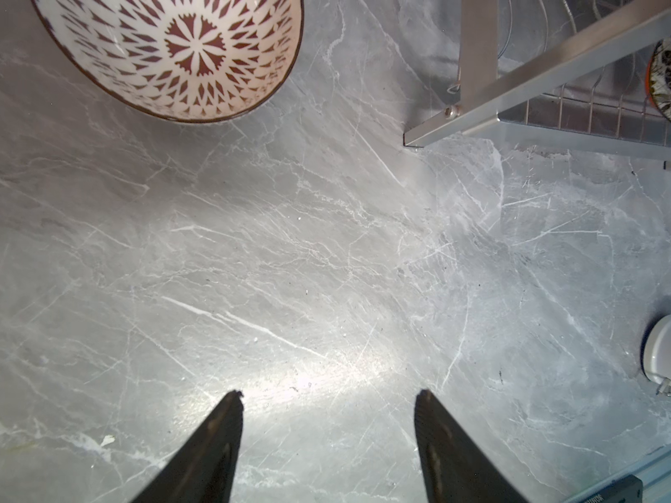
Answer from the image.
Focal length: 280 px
the white lattice bowl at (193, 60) vert. offset from the tool axis, wrist cam - up 10.6 centimeters
the white lattice bowl camera distance - 17.1 centimeters
